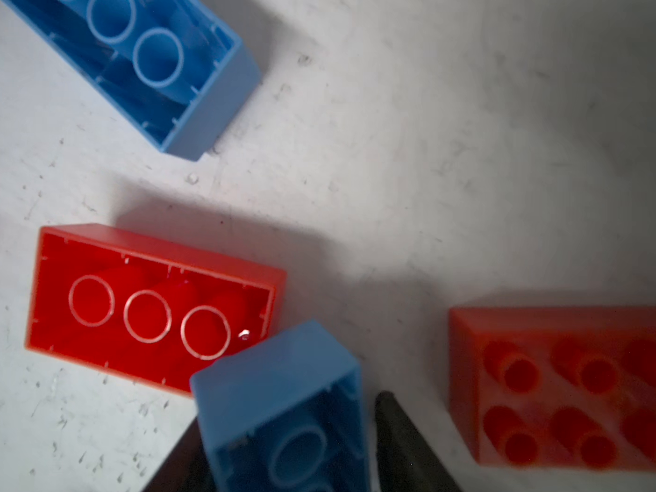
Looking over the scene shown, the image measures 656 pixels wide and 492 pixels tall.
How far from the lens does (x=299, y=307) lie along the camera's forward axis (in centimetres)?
10.0

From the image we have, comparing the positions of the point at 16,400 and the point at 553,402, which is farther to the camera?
the point at 16,400

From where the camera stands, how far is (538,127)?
92mm

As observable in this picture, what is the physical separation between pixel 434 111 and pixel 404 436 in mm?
81

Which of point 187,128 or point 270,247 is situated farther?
point 270,247

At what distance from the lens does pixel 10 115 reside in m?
0.095

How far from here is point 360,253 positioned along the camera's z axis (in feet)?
0.320

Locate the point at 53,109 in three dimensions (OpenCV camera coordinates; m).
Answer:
(-0.091, -0.042, 0.094)

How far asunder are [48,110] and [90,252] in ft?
0.172

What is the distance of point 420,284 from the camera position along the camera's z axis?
0.098 meters

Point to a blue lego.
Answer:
(281,403)

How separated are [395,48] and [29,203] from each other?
0.128 m

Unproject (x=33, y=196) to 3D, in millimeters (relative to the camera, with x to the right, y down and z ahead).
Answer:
(-100, -16, 98)

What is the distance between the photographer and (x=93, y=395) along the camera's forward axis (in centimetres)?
10.5

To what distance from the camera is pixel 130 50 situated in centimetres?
7.5

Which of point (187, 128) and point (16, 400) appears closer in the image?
point (187, 128)

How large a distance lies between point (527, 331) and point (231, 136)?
0.309 ft

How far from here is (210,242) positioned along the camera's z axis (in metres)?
0.098
